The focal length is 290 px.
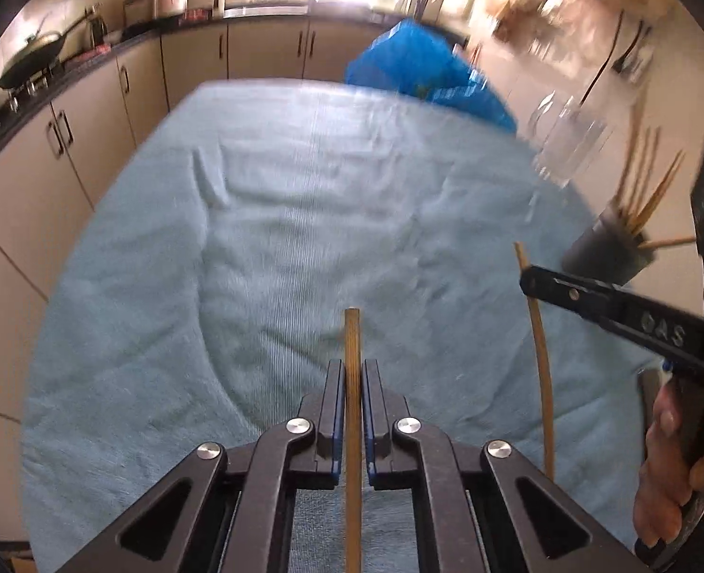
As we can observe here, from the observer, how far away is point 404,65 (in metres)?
0.559

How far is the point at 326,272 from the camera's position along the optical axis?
20.4 cm

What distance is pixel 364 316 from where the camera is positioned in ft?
0.625

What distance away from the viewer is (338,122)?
0.329 meters

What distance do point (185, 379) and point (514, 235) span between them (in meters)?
0.321

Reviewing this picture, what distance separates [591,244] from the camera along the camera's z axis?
219 millimetres

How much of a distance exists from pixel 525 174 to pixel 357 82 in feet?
1.353

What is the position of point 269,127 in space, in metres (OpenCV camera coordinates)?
(-0.097, -0.188, 0.298)

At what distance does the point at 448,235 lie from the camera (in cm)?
24.9

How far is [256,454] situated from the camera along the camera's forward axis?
0.213ft

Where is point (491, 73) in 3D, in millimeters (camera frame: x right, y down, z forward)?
(522, -802, 781)

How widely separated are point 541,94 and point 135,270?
38.52 inches

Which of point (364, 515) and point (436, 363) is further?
point (436, 363)

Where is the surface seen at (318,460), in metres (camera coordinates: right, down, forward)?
(-0.009, 0.047, 0.069)

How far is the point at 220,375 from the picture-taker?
0.151m

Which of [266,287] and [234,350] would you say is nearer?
[234,350]

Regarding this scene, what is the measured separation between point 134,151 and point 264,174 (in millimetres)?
1208

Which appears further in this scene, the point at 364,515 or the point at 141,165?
the point at 141,165

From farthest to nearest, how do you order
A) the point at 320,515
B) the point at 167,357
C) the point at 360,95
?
the point at 360,95 → the point at 167,357 → the point at 320,515

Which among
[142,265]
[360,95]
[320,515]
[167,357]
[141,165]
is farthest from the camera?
[360,95]

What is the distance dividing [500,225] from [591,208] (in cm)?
30.8

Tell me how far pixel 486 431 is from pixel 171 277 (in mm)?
239

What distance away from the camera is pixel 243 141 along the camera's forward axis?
27.5 cm
